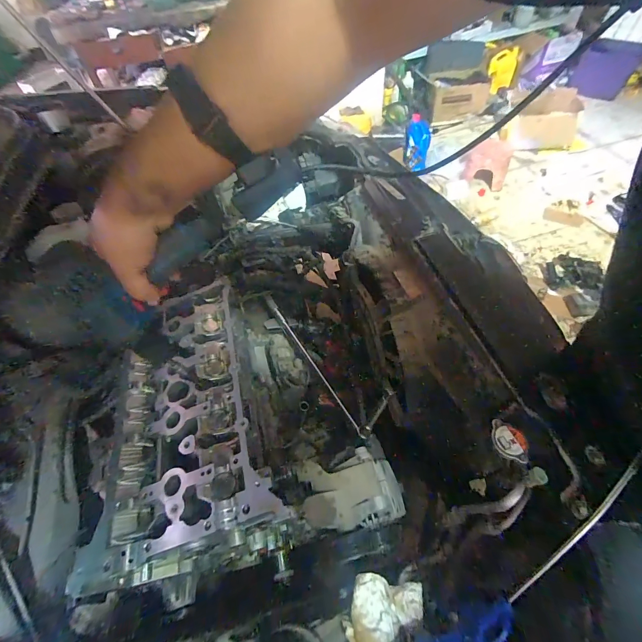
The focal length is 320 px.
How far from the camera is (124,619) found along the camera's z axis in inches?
19.41

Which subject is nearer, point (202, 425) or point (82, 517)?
point (202, 425)

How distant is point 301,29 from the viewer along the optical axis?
8.90 inches

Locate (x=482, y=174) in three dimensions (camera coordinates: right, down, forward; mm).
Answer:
(959, -868, 1917)

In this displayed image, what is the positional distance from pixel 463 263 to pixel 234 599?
729mm

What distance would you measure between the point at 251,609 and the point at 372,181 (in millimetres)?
874

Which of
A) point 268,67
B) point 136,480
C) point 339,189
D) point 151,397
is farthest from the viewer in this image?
point 339,189

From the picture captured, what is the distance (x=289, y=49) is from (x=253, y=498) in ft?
1.50

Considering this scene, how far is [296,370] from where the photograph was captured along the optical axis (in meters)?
0.72

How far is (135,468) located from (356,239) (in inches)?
25.08

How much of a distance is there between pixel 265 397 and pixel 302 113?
583 millimetres

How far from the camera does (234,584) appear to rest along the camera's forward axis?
1.879ft

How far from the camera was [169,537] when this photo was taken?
400mm

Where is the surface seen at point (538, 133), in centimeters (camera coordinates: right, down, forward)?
(139.5, -120.3, 206.8)

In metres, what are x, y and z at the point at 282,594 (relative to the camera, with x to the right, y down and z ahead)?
(-0.060, 0.426, 0.503)

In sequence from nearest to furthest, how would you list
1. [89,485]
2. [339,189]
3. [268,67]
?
[268,67], [89,485], [339,189]

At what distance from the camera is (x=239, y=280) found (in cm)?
83.5

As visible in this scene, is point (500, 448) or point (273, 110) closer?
point (273, 110)

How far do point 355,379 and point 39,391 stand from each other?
0.68 metres

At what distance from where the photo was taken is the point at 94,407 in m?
0.76

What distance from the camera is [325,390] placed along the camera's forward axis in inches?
29.08

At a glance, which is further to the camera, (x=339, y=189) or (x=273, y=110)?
(x=339, y=189)

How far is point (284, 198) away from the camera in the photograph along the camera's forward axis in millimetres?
1010
